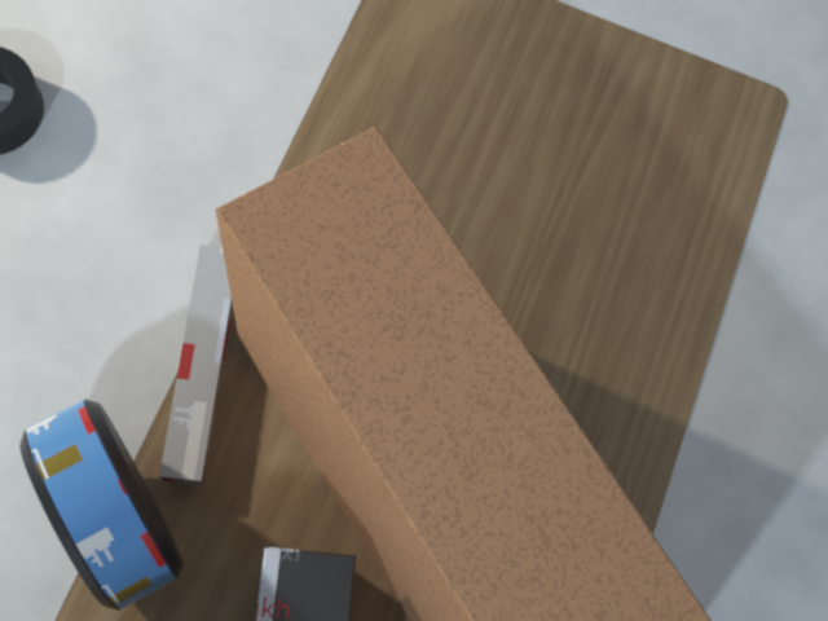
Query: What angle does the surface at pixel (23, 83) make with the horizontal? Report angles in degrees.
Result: 0 deg
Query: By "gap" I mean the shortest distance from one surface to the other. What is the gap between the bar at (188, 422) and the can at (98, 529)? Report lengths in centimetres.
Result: 0.7 cm
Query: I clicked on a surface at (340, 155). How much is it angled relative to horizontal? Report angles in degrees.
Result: 0 deg
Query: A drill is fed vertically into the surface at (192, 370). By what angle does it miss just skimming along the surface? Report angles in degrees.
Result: 90 deg
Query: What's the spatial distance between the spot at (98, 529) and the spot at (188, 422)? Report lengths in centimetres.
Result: 9.3 cm
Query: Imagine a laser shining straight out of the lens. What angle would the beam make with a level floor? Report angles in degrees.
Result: 70 deg
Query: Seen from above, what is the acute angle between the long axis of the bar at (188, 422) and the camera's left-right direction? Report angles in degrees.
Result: 84 deg
